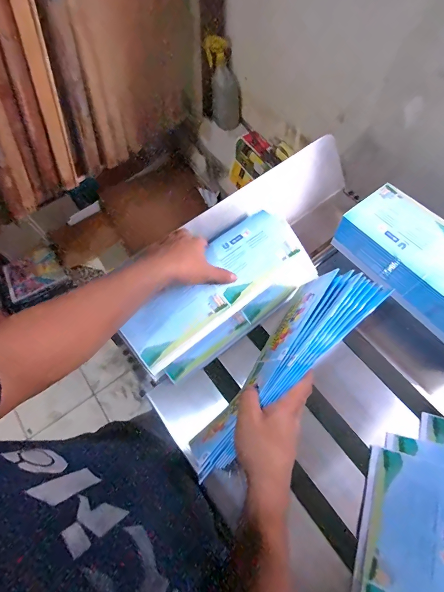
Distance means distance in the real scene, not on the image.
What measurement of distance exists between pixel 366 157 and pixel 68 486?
864mm

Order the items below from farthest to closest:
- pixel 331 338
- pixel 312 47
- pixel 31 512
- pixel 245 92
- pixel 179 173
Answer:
pixel 179 173, pixel 245 92, pixel 312 47, pixel 331 338, pixel 31 512

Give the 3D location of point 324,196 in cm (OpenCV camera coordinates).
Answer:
(21.0, -20.4, 65.9)

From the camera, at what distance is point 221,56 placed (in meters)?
1.003

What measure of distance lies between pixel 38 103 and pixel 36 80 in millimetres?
57

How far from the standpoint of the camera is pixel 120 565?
22.8 centimetres

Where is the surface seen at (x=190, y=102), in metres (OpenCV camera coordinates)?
(-0.108, -0.674, 1.123)

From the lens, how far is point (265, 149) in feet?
3.697

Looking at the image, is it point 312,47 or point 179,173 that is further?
point 179,173

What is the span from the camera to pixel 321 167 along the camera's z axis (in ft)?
2.071

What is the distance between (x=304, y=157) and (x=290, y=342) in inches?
14.88

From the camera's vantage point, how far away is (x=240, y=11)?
897mm

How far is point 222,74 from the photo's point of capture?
3.475 ft

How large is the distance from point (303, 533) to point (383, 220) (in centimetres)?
48.4

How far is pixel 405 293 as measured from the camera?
500 mm

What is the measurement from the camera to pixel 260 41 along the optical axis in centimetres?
92.5

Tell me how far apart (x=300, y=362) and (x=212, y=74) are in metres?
1.046

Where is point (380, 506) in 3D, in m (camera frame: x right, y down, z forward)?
(0.205, 0.272, 0.418)

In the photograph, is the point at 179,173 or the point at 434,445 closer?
the point at 434,445

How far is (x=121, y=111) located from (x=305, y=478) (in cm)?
113.5

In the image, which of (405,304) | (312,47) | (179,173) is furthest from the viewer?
(179,173)

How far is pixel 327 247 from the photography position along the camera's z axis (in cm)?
60.5

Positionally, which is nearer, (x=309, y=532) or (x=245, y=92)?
(x=309, y=532)
